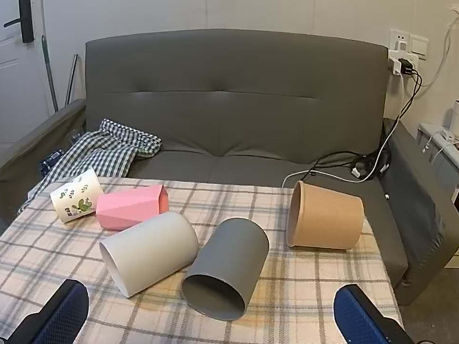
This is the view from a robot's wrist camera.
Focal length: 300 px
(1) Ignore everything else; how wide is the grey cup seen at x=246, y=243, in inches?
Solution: 2.6 inches
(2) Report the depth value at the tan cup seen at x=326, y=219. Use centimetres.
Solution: 34.3 centimetres
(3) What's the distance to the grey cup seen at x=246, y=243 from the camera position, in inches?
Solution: 12.2 inches
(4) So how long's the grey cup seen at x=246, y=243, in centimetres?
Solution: 11.7 centimetres
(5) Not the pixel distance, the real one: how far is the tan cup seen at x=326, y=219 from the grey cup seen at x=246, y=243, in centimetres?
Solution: 11.0 centimetres
